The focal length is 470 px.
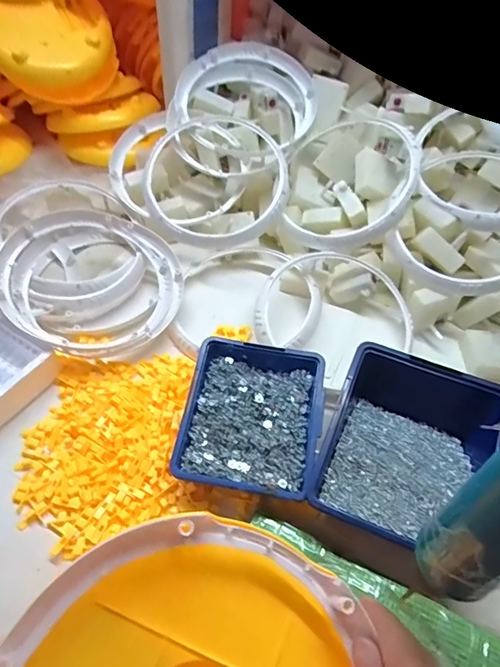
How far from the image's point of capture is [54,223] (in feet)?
1.784

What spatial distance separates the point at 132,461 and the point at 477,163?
1.796 feet

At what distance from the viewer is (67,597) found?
0.679 feet

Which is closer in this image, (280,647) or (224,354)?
(280,647)

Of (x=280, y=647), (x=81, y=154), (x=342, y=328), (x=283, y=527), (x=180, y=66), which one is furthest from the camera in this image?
(x=81, y=154)

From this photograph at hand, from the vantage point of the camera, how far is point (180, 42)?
1.995 ft

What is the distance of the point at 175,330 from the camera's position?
0.540m

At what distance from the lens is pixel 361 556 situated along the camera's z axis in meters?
0.400

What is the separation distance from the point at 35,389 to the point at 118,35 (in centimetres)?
66.6

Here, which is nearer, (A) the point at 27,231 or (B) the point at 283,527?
(B) the point at 283,527

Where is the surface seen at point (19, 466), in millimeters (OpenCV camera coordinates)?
(-214, 124, 434)

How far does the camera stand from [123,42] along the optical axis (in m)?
0.814

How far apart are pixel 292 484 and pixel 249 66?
569 millimetres

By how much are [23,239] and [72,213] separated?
6.1 centimetres

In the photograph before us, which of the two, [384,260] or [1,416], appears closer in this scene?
[1,416]

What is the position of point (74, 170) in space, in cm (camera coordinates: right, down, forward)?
(-28.0, -26.0, 74.7)

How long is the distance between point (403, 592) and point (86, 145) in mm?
731

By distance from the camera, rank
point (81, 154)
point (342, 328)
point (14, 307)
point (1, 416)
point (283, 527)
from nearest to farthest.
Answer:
point (283, 527) < point (1, 416) < point (14, 307) < point (342, 328) < point (81, 154)

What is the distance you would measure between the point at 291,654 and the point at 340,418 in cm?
21.2

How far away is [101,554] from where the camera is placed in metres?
0.212

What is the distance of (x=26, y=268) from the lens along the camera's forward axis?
1.747 feet

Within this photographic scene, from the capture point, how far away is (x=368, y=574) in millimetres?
375

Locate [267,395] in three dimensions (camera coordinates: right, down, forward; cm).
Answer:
(1.7, 6.0, 44.9)
